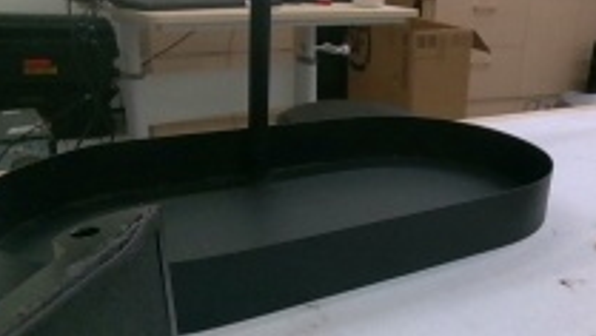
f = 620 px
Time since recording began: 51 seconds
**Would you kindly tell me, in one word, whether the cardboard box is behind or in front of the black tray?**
Behind

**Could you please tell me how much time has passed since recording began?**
51 seconds

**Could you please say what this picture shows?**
A black, rounded tray with a low rim and an upright black post sits on a white surface, with a desk and a cardboard box in the background.

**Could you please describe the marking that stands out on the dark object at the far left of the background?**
It has a small reddish-orange patch that looks like a label.

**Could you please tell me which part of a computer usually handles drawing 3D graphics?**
The graphics card (GPU)

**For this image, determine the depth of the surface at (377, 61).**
Around 8.1 feet

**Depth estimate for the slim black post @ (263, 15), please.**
Around 1.2 feet

